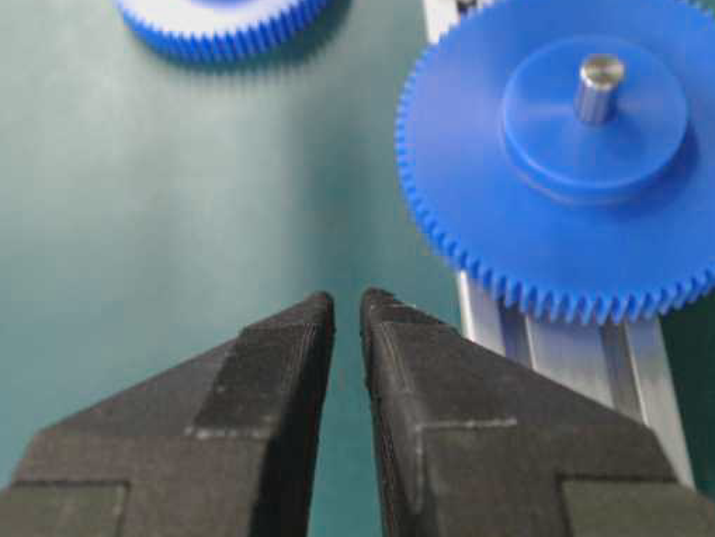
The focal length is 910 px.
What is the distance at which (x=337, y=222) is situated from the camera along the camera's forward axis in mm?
333

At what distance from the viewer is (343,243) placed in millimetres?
330

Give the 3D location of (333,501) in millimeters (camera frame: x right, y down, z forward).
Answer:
(-8, 74, 289)

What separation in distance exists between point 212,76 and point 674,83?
181 millimetres

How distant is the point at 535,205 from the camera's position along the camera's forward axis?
271mm

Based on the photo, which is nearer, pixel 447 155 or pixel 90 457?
pixel 90 457

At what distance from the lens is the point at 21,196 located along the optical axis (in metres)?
0.354

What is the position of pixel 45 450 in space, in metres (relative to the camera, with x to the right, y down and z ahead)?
(-0.028, 0.016, 0.080)

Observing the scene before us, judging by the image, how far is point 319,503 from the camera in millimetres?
289

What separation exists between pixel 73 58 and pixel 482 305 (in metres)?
0.206

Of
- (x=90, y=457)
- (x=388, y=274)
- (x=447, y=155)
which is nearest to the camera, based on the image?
(x=90, y=457)

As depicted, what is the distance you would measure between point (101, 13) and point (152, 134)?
6.9 centimetres

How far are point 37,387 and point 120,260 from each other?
54 millimetres

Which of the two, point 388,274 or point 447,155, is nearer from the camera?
point 447,155

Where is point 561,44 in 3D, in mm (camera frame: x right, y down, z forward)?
(63, -69, 283)

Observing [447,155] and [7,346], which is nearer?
[447,155]

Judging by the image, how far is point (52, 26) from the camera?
0.389 meters

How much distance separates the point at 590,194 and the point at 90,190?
19.1cm

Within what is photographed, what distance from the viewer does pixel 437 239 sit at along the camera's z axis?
27.3 centimetres

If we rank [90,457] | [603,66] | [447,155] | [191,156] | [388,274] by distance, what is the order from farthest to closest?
1. [191,156]
2. [388,274]
3. [447,155]
4. [603,66]
5. [90,457]

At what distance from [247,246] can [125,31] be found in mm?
118

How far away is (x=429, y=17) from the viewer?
340mm

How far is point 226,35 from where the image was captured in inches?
14.28
